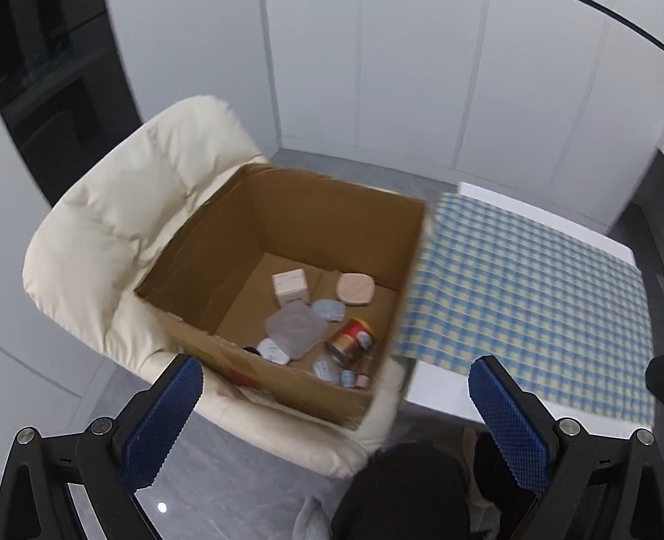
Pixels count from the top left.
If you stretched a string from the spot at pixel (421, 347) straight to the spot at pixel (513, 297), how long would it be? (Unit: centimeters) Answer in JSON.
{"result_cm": 21}
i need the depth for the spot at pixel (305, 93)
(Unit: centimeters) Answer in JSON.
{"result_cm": 130}
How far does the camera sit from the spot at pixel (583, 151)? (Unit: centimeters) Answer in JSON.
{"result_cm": 96}
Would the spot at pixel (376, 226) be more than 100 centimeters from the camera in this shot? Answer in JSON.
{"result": false}
